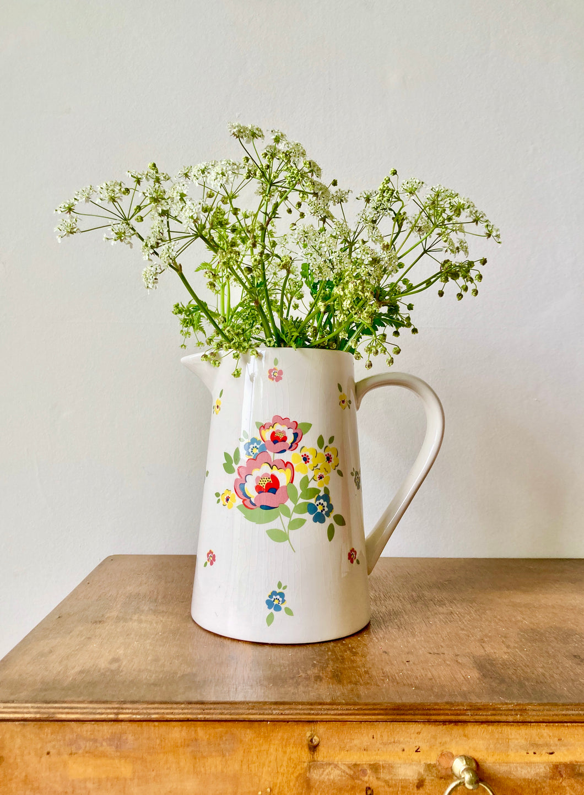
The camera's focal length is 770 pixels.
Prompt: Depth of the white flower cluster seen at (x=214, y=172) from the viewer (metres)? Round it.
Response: Approximately 0.54 metres

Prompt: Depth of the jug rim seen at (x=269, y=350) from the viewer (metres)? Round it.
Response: Approximately 0.60 metres

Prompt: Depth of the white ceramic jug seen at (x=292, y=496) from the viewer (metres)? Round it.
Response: Approximately 0.58 metres

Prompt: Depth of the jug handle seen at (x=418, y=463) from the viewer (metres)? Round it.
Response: Approximately 0.65 metres

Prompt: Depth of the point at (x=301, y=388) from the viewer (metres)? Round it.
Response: Approximately 0.60 metres

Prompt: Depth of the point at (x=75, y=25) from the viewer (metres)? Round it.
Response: Approximately 0.87 metres

